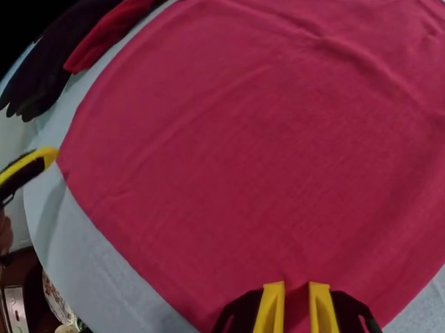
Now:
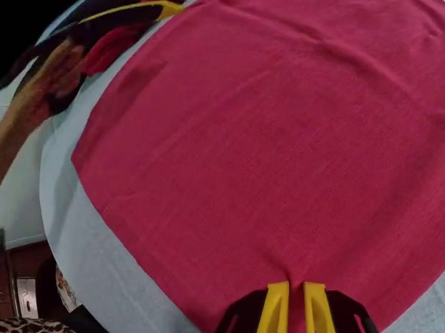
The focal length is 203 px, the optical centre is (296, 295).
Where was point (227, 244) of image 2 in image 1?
[227, 244]
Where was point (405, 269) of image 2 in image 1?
[406, 265]
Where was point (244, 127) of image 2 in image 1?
[242, 123]
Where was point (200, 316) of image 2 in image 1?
[200, 318]
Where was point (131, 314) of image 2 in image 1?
[126, 319]
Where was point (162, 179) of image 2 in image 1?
[155, 177]
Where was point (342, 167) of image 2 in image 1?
[344, 165]
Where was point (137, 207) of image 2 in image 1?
[129, 207]
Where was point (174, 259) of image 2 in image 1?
[171, 261]
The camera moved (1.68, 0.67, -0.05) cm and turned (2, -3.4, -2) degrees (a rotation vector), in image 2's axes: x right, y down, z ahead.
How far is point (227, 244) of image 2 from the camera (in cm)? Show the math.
In image 1: (227, 244)
Lens distortion: small
With the camera's turn undone = (227, 244) rotated by (-2, 3.4, 2) degrees = (242, 250)
Disparity in x = 242 - 227 = 15 px
Pixels from centre = 242 - 296 = -54 px
Depth = (focal length * move right - pixels from centre * move ahead) / disparity = (203 * 1.68 - (-54) * (-0.05)) / 15 = (341.04 - 2.7) / 15 = 338.34 / 15 = 22.6 cm
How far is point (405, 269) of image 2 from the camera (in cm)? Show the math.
In image 1: (406, 265)
Lens distortion: too large to triangulate
Depth by eye: about 19.8 cm
